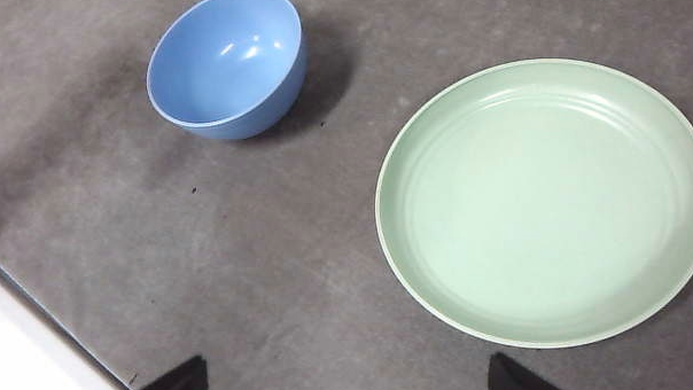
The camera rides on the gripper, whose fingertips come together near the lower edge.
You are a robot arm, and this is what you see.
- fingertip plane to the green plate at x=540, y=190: 23.2 cm
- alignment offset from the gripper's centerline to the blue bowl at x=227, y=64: left 10.8 cm, up 5.6 cm
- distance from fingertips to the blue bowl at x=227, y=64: 41.2 cm
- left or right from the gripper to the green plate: right
